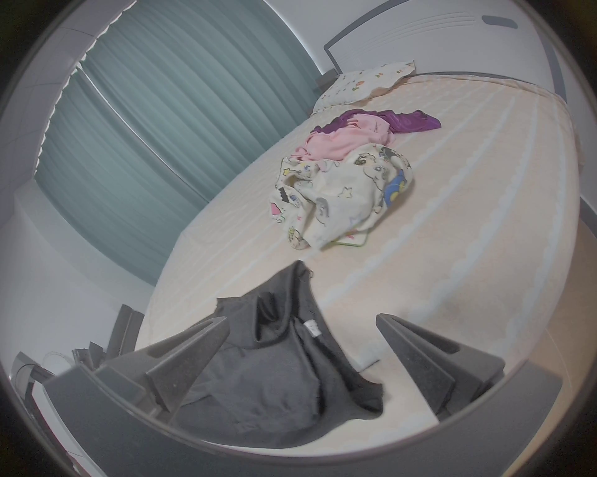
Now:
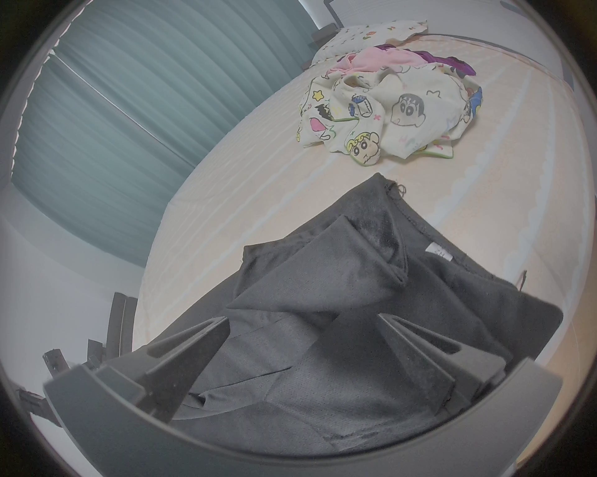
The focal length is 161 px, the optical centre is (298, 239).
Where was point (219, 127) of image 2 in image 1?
[231, 168]
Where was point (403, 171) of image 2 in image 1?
[319, 257]
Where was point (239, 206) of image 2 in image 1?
[225, 261]
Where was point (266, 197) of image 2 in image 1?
[241, 259]
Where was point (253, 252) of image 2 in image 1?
[222, 302]
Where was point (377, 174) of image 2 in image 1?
[297, 261]
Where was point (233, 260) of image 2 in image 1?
[213, 304]
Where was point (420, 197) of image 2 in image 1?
[320, 283]
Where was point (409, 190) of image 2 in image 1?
[316, 275]
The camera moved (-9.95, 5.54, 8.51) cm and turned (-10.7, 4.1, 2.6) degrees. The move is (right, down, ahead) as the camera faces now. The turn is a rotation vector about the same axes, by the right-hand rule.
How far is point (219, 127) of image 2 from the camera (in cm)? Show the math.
In image 1: (231, 168)
Lens distortion: too large to triangulate
Depth ≈ 113.2 cm
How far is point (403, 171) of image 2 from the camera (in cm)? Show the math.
In image 1: (319, 257)
Lens distortion: too large to triangulate
Depth ≈ 14.7 cm
